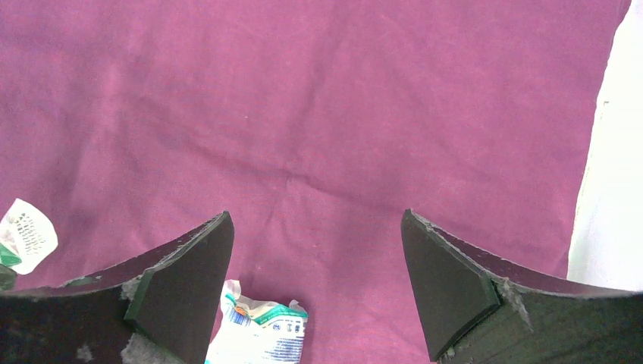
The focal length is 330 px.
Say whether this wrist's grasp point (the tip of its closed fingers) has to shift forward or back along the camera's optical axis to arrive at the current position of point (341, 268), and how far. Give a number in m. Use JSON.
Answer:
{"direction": "forward", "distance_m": 0.112}

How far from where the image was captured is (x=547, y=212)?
0.887 feet

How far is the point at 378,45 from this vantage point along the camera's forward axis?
0.276 meters

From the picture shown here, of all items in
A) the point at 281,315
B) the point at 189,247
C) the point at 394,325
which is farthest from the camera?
the point at 394,325

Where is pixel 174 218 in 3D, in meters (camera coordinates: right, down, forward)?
(-0.116, 0.028, 0.260)

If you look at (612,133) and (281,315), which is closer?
(281,315)

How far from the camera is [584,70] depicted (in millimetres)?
280

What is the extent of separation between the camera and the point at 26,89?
0.864 feet

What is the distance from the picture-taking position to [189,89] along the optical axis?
0.267 m

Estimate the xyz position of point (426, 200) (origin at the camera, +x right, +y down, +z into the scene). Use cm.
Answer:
(8.7, 1.4, 26.8)

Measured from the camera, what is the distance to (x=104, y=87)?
266mm

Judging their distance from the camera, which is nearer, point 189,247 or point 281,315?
point 189,247

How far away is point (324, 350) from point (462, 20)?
0.297m

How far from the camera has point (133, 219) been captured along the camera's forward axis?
0.259 meters

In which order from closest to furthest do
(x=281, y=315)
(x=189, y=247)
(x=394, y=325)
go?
(x=189, y=247)
(x=281, y=315)
(x=394, y=325)

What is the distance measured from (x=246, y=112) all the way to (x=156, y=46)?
9.4 centimetres

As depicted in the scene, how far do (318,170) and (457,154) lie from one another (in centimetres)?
11.6

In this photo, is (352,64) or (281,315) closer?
(281,315)

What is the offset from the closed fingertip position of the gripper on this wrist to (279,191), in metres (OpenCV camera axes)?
(-0.031, -0.010, 0.114)

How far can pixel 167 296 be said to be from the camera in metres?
0.085

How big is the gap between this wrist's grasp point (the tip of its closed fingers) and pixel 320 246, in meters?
0.118

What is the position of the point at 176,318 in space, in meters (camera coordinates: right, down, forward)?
(-0.040, 0.037, 0.090)

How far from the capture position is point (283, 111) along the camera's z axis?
26.9cm

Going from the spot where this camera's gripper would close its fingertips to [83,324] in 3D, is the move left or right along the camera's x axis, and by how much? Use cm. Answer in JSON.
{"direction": "left", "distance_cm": 3.8}

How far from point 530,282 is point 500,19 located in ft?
0.944

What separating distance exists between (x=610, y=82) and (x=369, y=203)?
0.236 meters

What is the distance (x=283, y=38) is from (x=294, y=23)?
0.052ft
